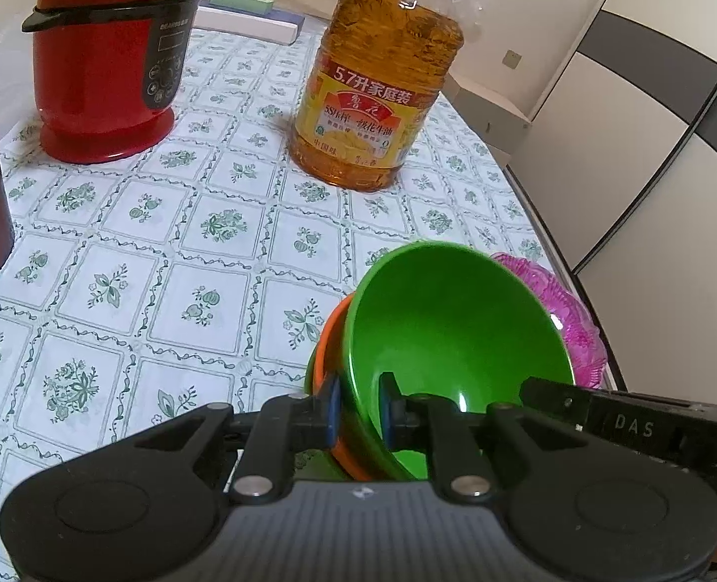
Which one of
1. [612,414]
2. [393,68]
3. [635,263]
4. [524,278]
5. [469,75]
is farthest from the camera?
[469,75]

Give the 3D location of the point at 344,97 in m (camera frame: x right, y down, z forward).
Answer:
(-0.018, -0.230, 0.400)

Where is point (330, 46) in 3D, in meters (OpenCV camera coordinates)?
(-0.034, -0.293, 0.376)

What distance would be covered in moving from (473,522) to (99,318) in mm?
297

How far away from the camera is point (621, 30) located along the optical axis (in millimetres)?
1070

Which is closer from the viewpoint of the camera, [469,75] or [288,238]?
[288,238]

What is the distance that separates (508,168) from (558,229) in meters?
0.598

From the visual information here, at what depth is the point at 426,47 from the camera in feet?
1.166

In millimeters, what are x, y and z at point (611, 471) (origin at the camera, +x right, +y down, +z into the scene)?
(50, 36, 55)

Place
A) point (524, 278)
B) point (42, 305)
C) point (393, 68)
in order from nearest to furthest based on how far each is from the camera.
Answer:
point (42, 305), point (393, 68), point (524, 278)

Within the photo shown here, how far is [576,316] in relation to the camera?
0.406 m

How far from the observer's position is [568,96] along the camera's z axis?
1.456 meters

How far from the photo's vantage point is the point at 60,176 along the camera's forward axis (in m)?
0.311

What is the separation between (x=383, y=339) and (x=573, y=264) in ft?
4.801

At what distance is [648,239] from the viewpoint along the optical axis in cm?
103.2

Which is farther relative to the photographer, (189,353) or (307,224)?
(307,224)

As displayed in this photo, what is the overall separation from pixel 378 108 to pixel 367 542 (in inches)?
17.27

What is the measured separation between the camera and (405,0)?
0.324 meters

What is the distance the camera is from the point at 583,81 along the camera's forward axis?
135.3cm

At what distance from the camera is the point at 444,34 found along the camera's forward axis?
352 millimetres

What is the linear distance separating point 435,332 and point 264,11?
1.126 metres

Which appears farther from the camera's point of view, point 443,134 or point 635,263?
point 635,263

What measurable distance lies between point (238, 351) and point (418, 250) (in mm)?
160
